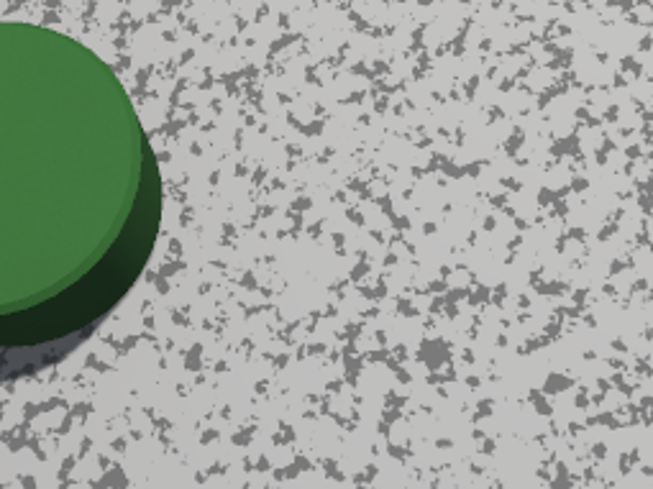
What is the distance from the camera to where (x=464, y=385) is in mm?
176

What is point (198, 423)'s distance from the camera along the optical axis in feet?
0.576

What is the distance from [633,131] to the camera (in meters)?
0.188

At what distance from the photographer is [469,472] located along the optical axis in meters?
0.172

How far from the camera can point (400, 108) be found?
191 mm

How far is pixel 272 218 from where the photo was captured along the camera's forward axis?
18.6 cm

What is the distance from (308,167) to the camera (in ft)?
0.617
